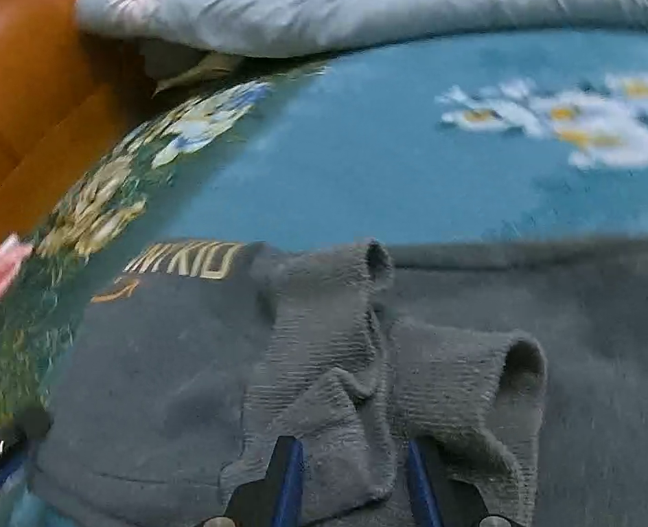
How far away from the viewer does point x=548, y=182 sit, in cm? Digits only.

20.8

